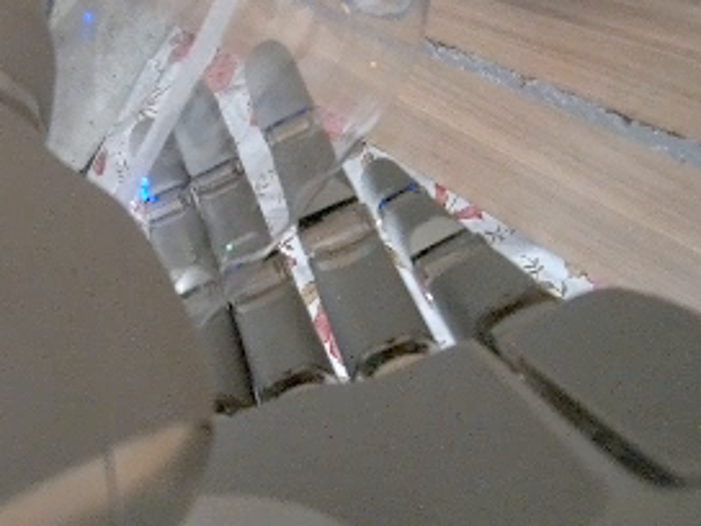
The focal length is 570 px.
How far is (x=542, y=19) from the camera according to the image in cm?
22.3

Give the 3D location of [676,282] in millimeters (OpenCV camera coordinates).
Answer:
(174, 9, 391)

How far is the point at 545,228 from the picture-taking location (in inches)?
18.23

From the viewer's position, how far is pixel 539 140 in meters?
0.32

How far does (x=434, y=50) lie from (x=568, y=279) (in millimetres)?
281

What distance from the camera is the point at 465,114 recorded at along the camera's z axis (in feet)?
1.18

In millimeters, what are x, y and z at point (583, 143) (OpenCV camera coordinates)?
(97, -49, 295)

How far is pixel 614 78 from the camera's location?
9.10 inches

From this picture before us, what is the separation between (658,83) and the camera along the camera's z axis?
219 mm

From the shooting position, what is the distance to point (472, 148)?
40.4cm

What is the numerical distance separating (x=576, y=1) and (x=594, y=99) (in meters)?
0.06

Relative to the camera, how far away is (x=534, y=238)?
1.693 feet

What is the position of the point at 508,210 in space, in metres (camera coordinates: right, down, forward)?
(0.110, -0.037, 0.483)

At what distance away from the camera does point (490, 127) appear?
1.148 ft
